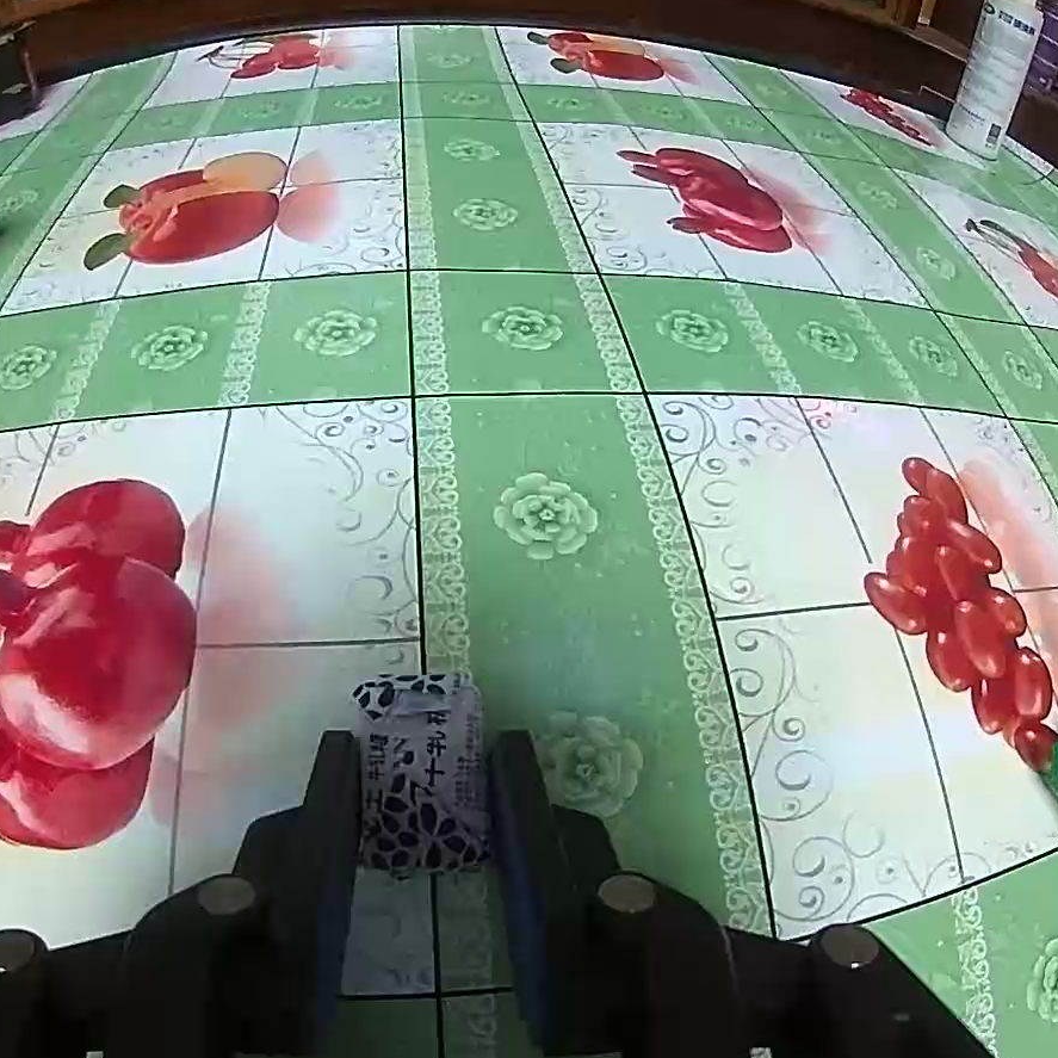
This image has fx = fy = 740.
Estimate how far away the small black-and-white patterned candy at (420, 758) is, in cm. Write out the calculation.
Actual size ≈ 3.5 cm
Opposite edges: (417, 674), (425, 874)
Apparent size = √((425 - 417)² + (874 - 674)²) = 200 px
Distance from the camera = focal length · actual size / apparent size = 740 · 3.5 / 200 = 12.9 cm
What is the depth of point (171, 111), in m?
0.316
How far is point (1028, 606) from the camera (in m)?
0.147
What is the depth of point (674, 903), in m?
0.075
